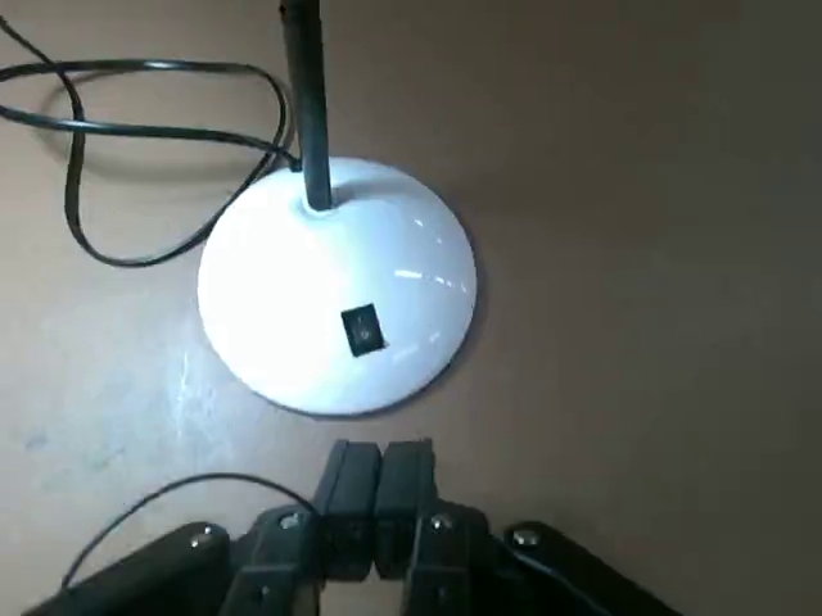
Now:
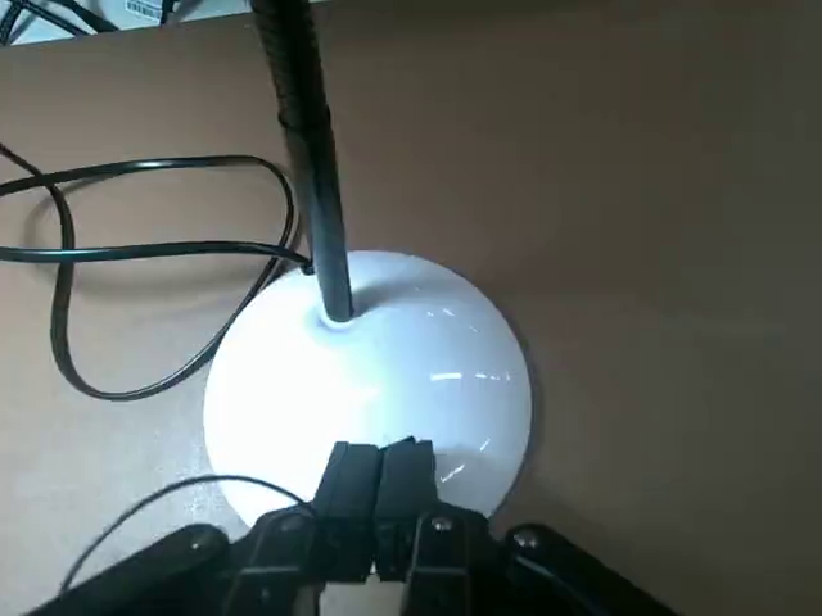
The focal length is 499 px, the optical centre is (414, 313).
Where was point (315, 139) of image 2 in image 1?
[308, 28]
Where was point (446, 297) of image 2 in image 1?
[413, 202]
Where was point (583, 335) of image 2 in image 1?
[528, 248]
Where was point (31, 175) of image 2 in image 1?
[41, 61]
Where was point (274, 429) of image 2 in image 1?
[258, 297]
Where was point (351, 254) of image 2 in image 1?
[332, 158]
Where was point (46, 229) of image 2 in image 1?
[60, 110]
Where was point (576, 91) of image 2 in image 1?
[550, 36]
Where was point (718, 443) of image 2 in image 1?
[628, 343]
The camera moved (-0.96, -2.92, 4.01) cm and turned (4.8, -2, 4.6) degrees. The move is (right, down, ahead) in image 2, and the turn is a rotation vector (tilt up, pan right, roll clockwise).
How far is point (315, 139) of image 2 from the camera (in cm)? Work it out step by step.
Match in image 1: (308, 28)
Lens distortion: small
Without the rotation = (308, 28) rotated by (-4.8, 2, -4.6) degrees = (310, 91)
Shift in y = 91 - 139 = -48 px
Pixels from centre = 91 - 313 = -222 px
Depth = (focal length * move down - pixels from centre * move ahead) / shift = (499 * (-2.92) - (-222) * 4.01) / (-48) = (-1457.08 - (-890.22)) / (-48) = -566.86 / (-48) = 11.8 cm
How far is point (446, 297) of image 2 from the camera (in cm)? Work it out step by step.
Match in image 1: (413, 202)
Lens distortion: small
Without the rotation = (413, 202) rotated by (-4.8, 2, -4.6) degrees = (423, 245)
Shift in y = 245 - 297 = -52 px
Pixels from centre = 245 - 313 = -68 px
Depth = (focal length * move down - pixels from centre * move ahead) / shift = (499 * (-2.92) - (-68) * 4.01) / (-52) = (-1457.08 - (-272.68)) / (-52) = -1184.4 / (-52) = 22.8 cm
